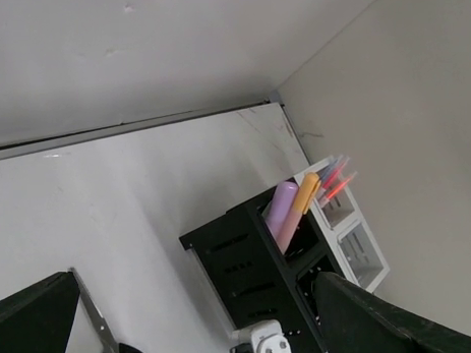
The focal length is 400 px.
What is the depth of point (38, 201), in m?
0.423
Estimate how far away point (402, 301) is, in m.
0.760
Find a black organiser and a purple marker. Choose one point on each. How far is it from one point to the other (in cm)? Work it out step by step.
Black organiser: at (261, 284), depth ≈ 45.7 cm
Purple marker: at (286, 190), depth ≈ 43.5 cm
Offset in the image plane ≈ 10.7 cm
Depth offset = 45.7 - 43.5 = 2.2 cm
Distance = √(offset in the image plane² + depth offset²) = √(10.7² + 2.2²) = 10.9 cm
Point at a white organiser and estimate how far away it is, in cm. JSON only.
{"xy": [341, 220], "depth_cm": 53.6}
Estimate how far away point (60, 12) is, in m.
0.310
